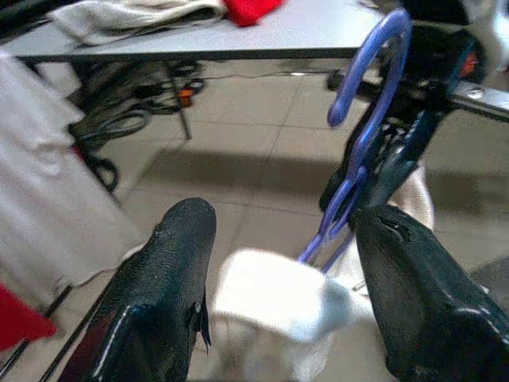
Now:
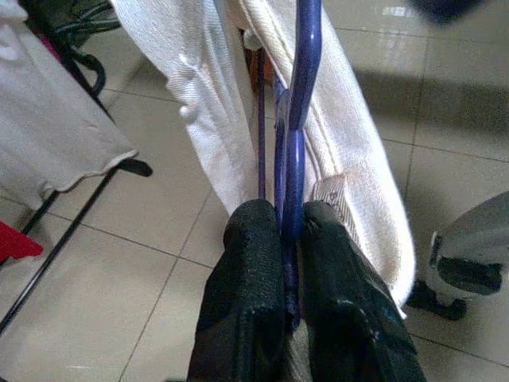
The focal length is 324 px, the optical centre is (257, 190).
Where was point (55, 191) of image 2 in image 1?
[68, 286]
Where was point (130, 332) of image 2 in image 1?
out of view
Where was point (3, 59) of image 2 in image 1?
[48, 174]
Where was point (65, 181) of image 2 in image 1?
[81, 276]
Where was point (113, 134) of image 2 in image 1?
[128, 230]
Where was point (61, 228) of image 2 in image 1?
[72, 323]
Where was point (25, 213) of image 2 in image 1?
[36, 309]
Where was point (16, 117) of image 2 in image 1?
[47, 220]
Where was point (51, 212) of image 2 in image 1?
[63, 307]
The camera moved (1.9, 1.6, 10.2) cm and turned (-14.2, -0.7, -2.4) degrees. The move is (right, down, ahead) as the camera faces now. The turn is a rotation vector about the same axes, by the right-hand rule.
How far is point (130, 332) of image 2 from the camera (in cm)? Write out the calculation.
Same point in image 1: out of view, so can't triangulate
Depth by eye: about 80.4 cm
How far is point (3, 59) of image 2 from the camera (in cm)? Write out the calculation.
Same point in image 1: (48, 174)
Lens distortion: small
With the camera's turn undone = (48, 174) rotated by (14.2, 0.7, 2.4) degrees = (46, 82)
Disparity in x = 46 - 3 = 43 px
Pixels from centre = 46 - 257 = -211 px
Depth = (focal length * move right - pixels from centre * move ahead) / disparity = (324 * 1.9 - (-211) * 10.2) / 43 = (615.6 - (-2152.2)) / 43 = 2767.8 / 43 = 64.4 cm
